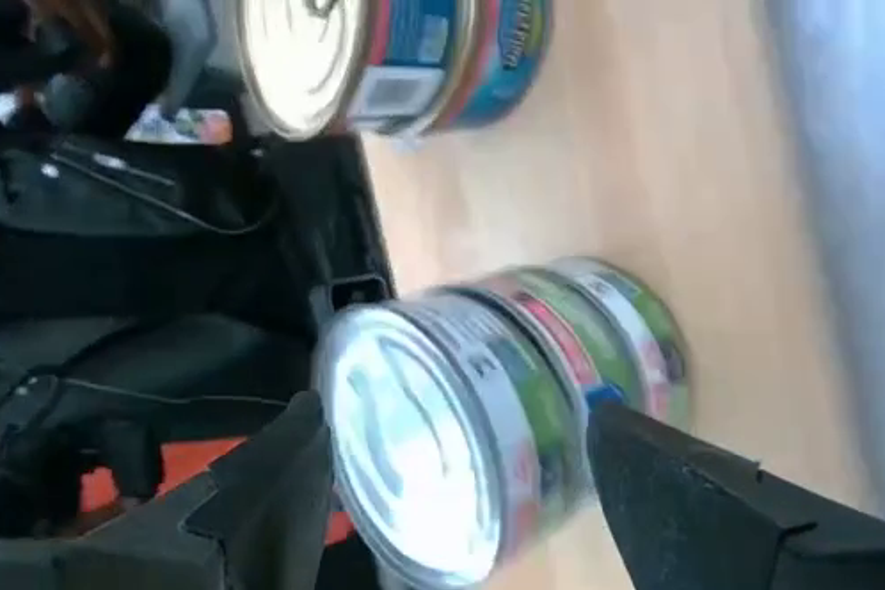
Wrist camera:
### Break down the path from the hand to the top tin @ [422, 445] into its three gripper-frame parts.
left by 0.7 cm, down by 2.9 cm, forward by 3.7 cm

